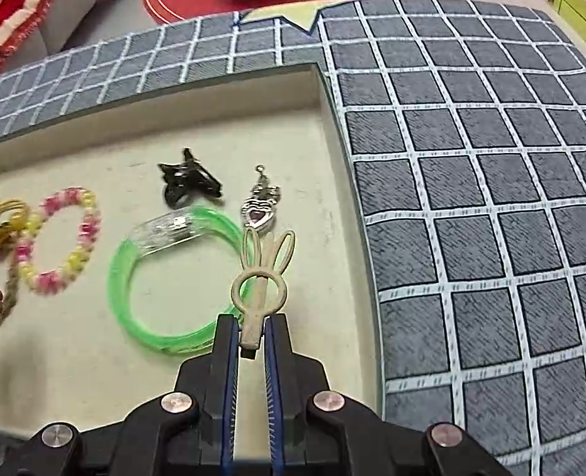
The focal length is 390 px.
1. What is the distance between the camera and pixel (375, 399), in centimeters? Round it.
About 13 centimeters.
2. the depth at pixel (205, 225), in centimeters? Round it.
About 20 centimeters.
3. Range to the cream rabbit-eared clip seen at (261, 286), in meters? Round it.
About 0.14 meters.
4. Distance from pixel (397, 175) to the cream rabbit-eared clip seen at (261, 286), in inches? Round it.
About 5 inches.
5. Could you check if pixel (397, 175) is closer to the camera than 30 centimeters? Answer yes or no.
Yes.
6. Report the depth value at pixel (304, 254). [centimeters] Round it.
About 19 centimeters.
